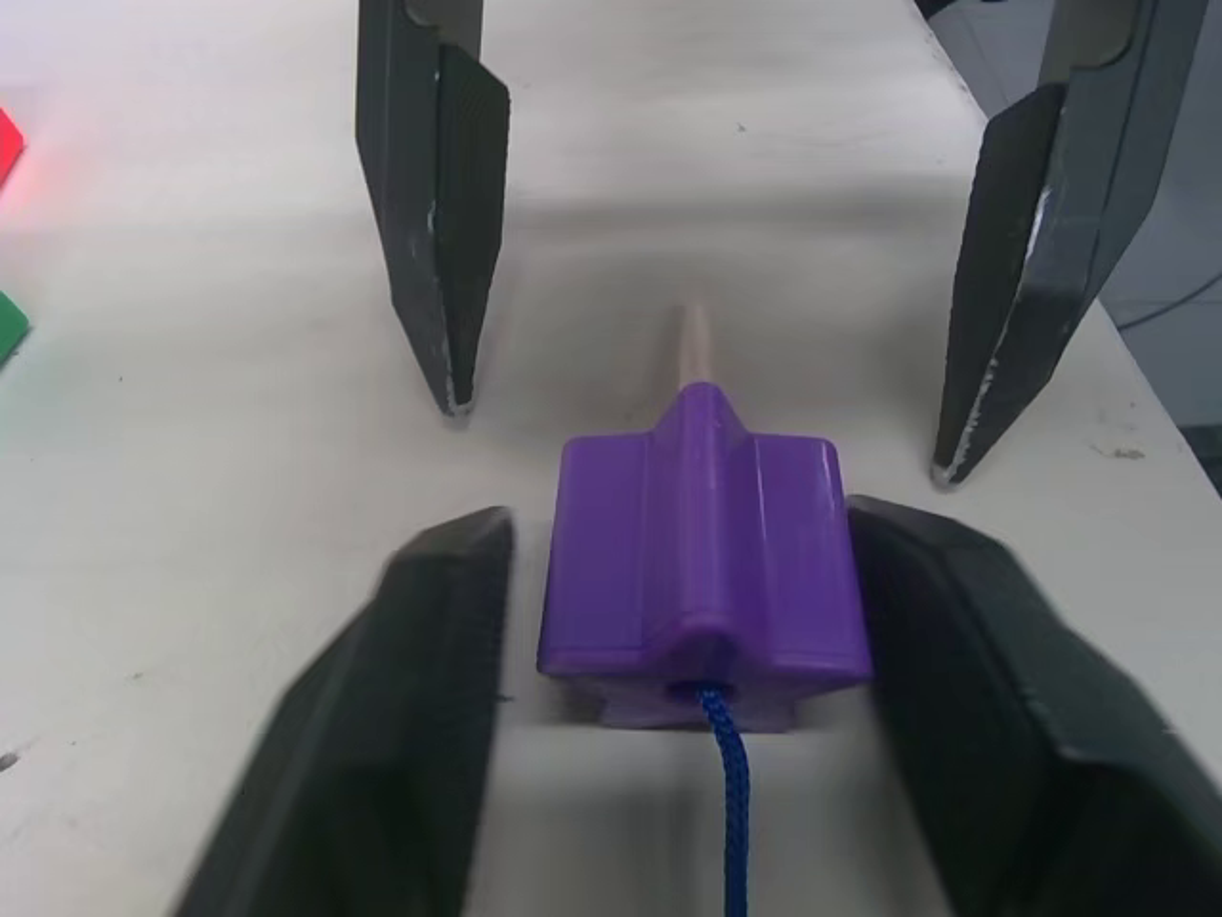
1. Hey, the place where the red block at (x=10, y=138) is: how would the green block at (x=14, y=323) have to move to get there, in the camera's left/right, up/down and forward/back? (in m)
left by 0.029 m, up by 0.049 m, forward by 0.035 m
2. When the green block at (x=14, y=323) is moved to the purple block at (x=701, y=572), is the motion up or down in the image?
down
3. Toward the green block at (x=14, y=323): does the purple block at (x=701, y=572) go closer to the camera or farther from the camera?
farther
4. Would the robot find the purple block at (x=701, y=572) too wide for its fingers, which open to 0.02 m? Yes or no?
yes
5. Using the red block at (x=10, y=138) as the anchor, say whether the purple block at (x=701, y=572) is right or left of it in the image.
right
